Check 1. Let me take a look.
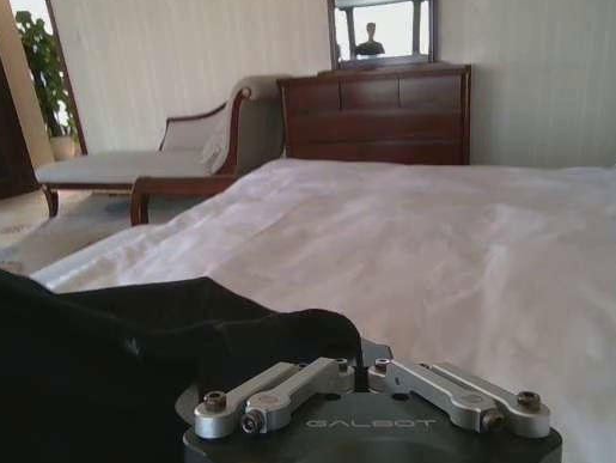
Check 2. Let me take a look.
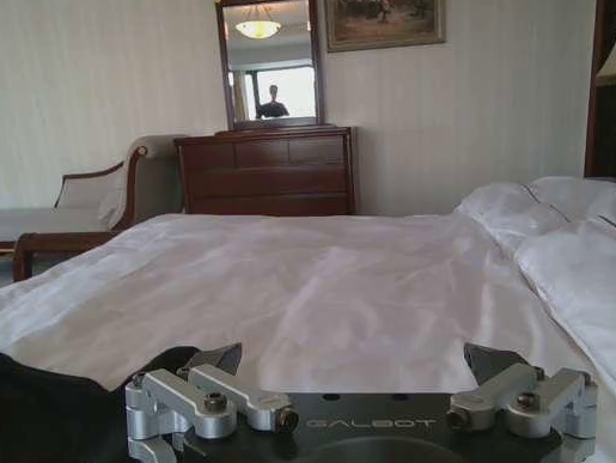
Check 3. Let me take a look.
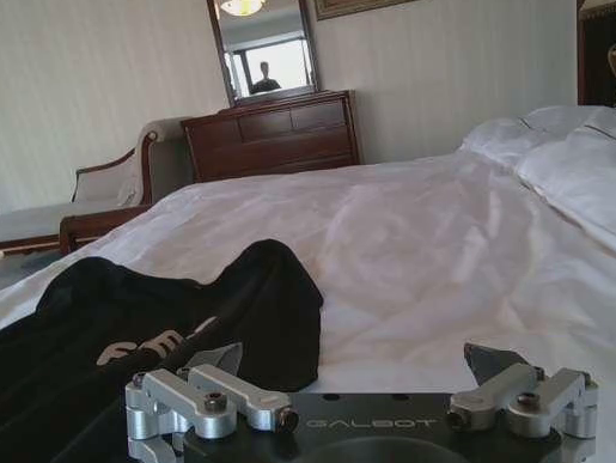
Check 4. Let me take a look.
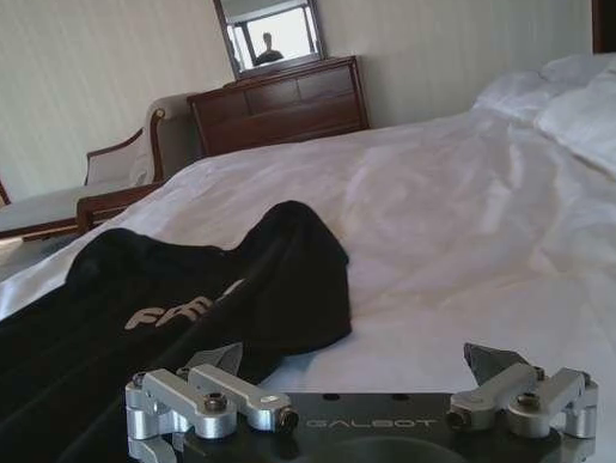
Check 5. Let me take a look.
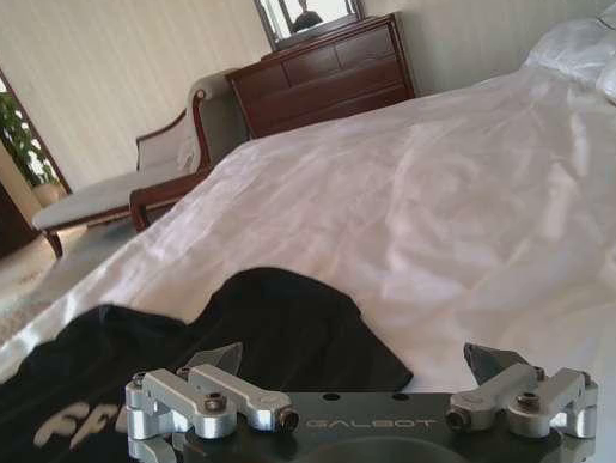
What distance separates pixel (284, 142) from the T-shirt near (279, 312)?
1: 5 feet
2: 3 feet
2
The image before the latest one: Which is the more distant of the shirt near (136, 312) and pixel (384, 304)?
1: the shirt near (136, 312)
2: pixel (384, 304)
1
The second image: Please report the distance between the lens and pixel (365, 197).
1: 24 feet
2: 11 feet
2
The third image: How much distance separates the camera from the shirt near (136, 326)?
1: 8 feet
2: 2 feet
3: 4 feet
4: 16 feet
2
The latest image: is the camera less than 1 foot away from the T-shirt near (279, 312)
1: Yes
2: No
2
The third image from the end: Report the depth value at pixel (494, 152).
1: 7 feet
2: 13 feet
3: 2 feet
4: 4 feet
4
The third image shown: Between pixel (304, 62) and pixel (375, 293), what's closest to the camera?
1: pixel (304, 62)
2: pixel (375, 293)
2
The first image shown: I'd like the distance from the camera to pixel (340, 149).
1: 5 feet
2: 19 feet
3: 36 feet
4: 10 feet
4
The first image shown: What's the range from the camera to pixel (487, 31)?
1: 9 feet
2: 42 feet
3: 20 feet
1
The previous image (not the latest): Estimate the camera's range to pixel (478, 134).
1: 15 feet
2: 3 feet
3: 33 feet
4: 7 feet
2
